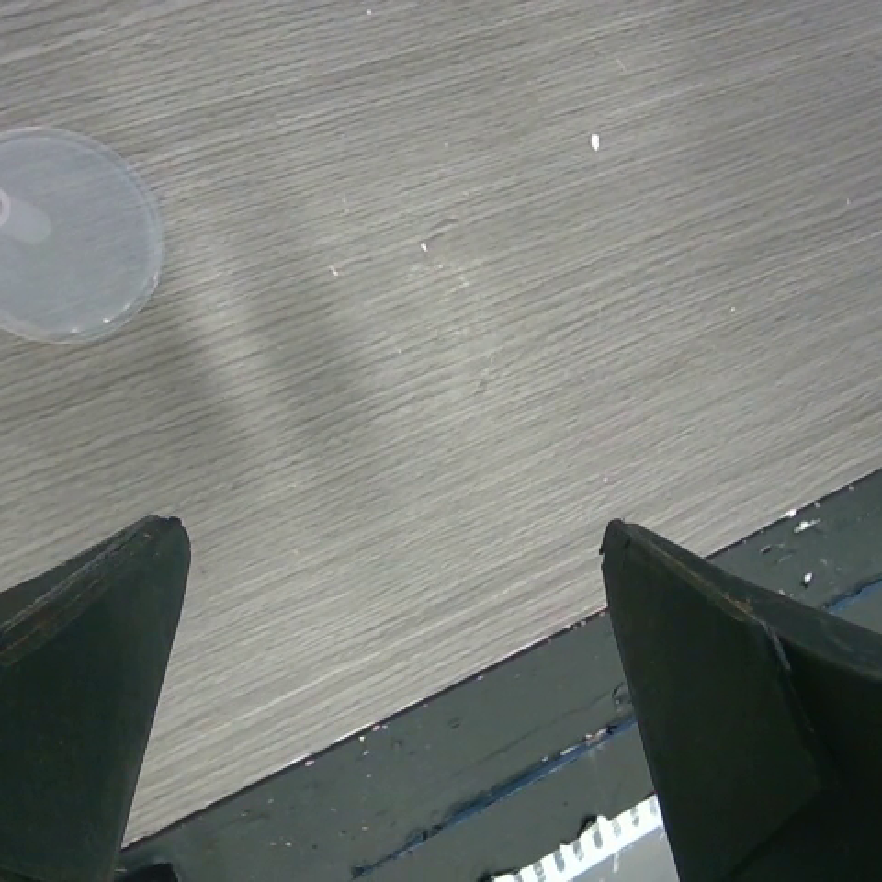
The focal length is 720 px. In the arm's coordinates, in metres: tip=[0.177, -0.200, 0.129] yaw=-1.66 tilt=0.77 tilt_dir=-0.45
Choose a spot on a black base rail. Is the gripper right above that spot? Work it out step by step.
Black base rail: pixel (555, 735)
Going straight down, the gripper lands at: (288, 443)
Offset right in the image ≈ 0.119 m
Offset up in the image ≈ -0.141 m
Image right, in the arm's axes = (cos(yaw), sin(yaw)) = (cos(-1.66), sin(-1.66)) = (-0.089, -0.996)
Image up, in the arm's axes = (-sin(yaw), cos(yaw)) = (0.996, -0.089)
Move = offset right × image right + offset up × image up = 0.119 × (-0.089, -0.996) + (-0.141) × (0.996, -0.089) = (-0.151, -0.106) m
Goal = tip + move = (0.177, -0.200) + (-0.151, -0.106) = (0.026, -0.306) m
Length of the move = √((-0.151)² + (-0.106)²) = 0.184 m
Lined up (within 0.02 m)? 0.184 ≥ 0.02, so no
